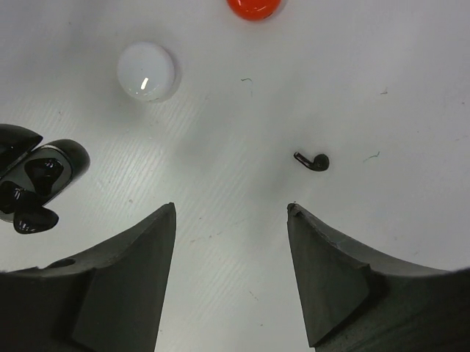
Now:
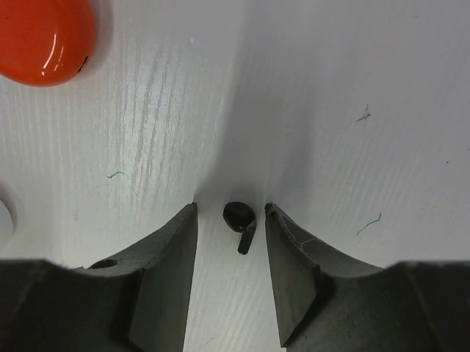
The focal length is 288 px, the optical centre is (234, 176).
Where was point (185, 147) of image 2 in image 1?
[291, 77]
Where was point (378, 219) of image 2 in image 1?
[377, 155]
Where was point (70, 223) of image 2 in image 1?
[202, 99]
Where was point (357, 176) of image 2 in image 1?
[373, 125]
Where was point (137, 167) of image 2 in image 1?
[261, 79]
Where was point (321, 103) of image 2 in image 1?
[366, 79]
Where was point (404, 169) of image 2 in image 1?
[397, 129]
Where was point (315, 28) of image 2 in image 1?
[374, 43]
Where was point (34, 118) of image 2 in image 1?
[220, 33]
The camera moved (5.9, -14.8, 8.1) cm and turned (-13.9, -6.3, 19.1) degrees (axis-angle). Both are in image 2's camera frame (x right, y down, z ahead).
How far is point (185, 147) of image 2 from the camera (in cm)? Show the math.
In image 1: (291, 77)
Lens distortion: small
With the camera's turn undone = (291, 77) rotated by (13.9, 6.3, -19.1) degrees = (280, -35)
Disparity in y = -35 - 147 = -182 px
Pixels from centre = -35 - 176 = -211 px
Depth = (focal length * move down - pixels from centre * move ahead) / disparity = (288 * (-14.8) - (-211) * 8.1) / (-182) = (-4262.4 - (-1709.1)) / (-182) = -2553.3 / (-182) = 14.0 cm
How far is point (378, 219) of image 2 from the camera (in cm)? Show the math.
In image 1: (377, 155)
Lens distortion: small
With the camera's turn undone = (377, 155) rotated by (13.9, 6.3, -19.1) degrees = (401, 20)
Disparity in y = 20 - 219 = -199 px
Pixels from centre = 20 - 176 = -156 px
Depth = (focal length * move down - pixels from centre * move ahead) / disparity = (288 * (-14.8) - (-156) * 8.1) / (-199) = (-4262.4 - (-1263.6)) / (-199) = -2998.8 / (-199) = 15.1 cm
